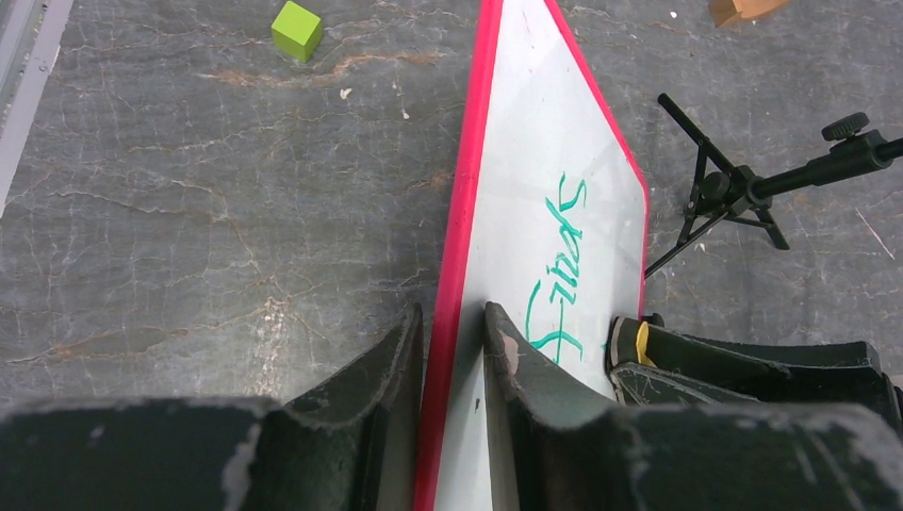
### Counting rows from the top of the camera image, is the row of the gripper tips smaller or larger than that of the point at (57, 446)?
smaller

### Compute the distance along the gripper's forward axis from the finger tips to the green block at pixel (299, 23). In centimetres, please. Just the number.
24.8

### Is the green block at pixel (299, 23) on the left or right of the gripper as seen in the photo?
left

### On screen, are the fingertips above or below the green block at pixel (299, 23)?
below

